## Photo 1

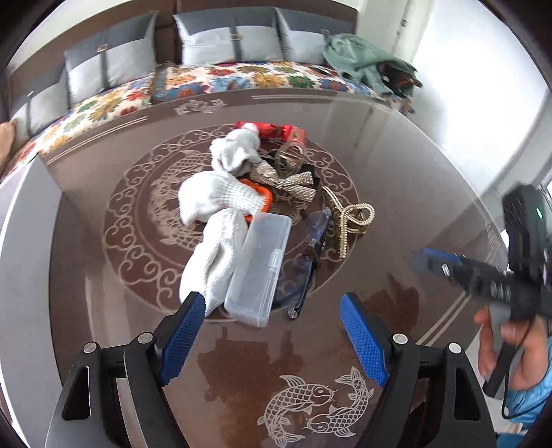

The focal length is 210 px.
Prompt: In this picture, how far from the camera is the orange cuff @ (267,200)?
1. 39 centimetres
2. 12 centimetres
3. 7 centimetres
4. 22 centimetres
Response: 4.

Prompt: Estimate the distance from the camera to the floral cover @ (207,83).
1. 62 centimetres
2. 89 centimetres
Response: 1.

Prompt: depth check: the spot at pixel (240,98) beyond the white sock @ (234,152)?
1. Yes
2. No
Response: 1.

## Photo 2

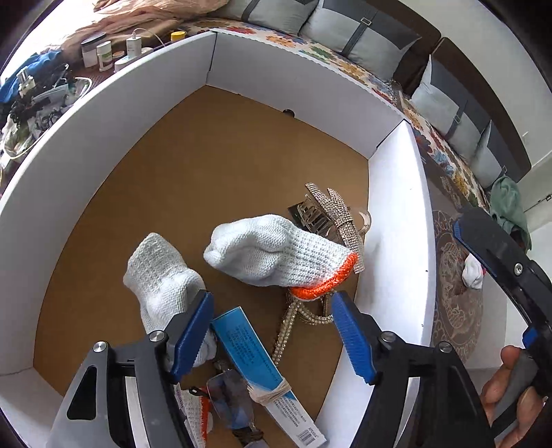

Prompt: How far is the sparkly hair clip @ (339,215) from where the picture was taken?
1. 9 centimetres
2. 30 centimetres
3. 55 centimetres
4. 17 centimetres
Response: 4.

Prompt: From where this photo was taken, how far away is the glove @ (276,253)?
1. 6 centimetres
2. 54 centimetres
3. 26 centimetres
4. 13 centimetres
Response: 4.

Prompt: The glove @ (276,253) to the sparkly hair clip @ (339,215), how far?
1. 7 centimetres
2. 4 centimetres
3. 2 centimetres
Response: 1.

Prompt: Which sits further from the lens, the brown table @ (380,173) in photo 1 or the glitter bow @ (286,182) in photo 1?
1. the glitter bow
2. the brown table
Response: 2.

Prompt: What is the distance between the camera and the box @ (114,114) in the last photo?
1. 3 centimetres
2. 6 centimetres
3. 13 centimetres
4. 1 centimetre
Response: 3.

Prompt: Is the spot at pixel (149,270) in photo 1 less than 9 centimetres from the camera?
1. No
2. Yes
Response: 1.

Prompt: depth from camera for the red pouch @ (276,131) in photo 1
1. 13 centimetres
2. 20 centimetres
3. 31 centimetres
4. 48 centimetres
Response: 3.

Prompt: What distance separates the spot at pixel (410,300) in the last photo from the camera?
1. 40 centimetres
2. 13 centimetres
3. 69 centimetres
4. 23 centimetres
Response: 2.

